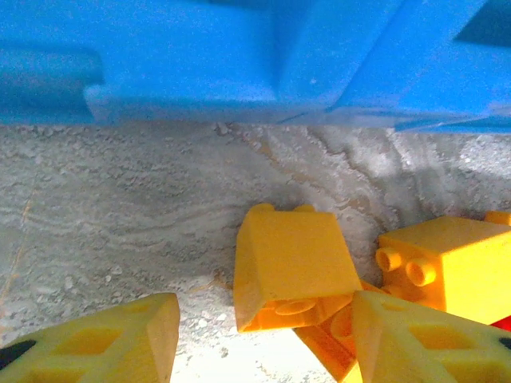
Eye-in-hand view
What's the hand-relative offset to the yellow brick at [291, 264] in m? Number only. Positive means left and up and forward. (-0.008, +0.014, +0.004)
